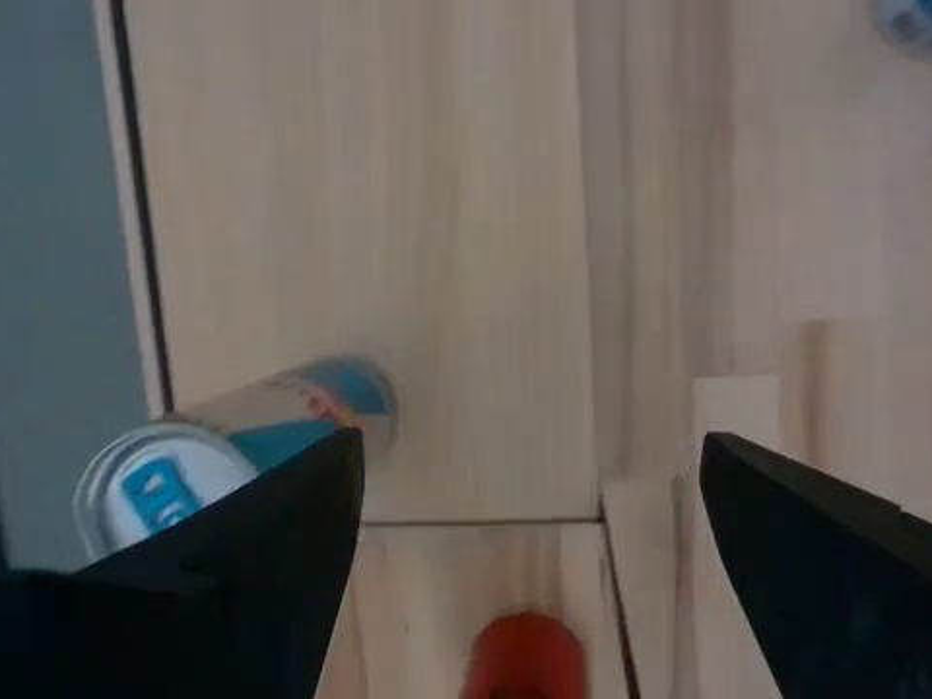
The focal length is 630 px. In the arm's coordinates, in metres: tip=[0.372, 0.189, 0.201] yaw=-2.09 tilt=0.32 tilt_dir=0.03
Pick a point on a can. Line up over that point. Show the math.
Can: at (228, 457)
Where the gripper would land: (584, 369)
Offset right in the image ≈ -0.081 m
Offset up in the image ≈ -0.009 m
Image right, in the arm's axes = (cos(yaw), sin(yaw)) = (cos(-2.09), sin(-2.09)) = (-0.496, -0.868)
Image up, in the arm's axes = (-sin(yaw), cos(yaw)) = (0.868, -0.496)
Move = offset right × image right + offset up × image up = -0.081 × (-0.496, -0.868) + (-0.009) × (0.868, -0.496) = (0.032, 0.075) m
New position = tip + move = (0.372, 0.189) + (0.032, 0.075) = (0.404, 0.264) m
Length of the move = √(0.032² + 0.075²) = 0.082 m
Lined up to begin with (within 0.02 m)? 0.082 ≥ 0.02, so no
